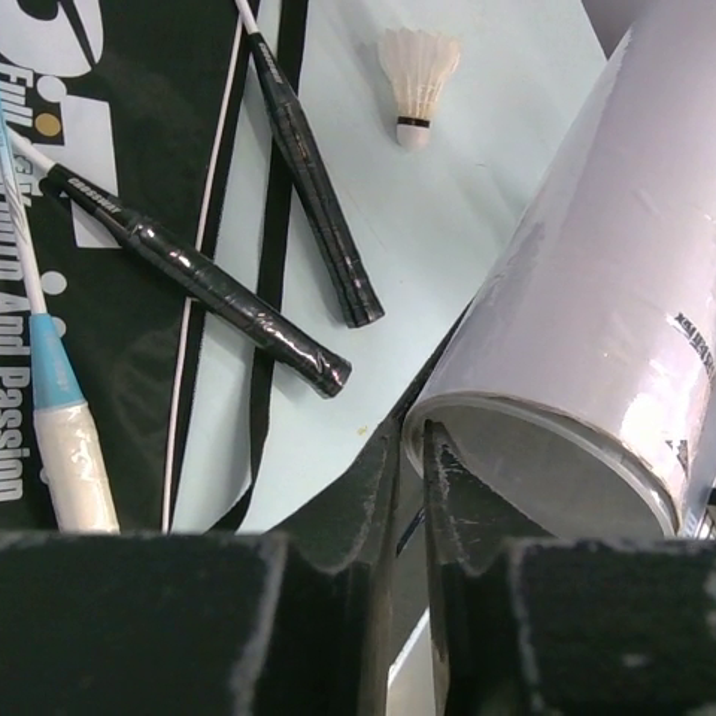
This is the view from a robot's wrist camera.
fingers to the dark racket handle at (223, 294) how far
24.1 cm

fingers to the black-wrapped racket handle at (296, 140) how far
30.6 cm

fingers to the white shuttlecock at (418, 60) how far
38.4 cm

